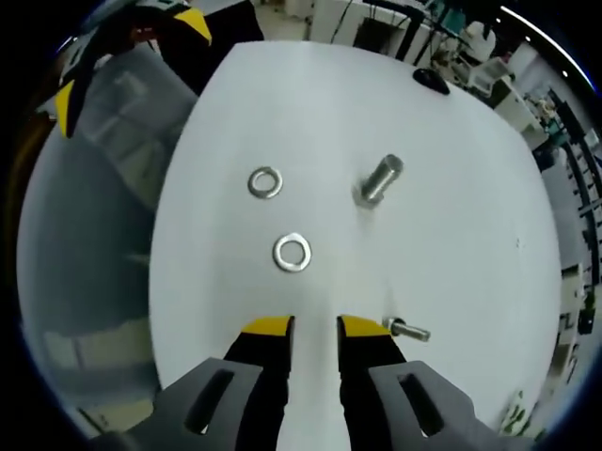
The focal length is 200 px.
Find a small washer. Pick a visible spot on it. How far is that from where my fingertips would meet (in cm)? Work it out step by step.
Where the fingertips would meet: at (314, 320), depth: about 12.5 cm
Small washer: at (293, 237), depth: about 18.4 cm
Ahead = object depth - fingertip depth = 18.4 - 12.5 = 5.9 cm
Right of the fingertips: about -1.7 cm
Down from the fingertips: about -5.5 cm
Straight-line distance = sqrt(ahead^2 + right^2 + down^2) = sqrt(5.9^2 + (-1.7)^2 + (-5.5)^2) = 8.2 cm
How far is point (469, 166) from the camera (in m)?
0.248
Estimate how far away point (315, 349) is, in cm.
15.9
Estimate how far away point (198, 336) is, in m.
0.149
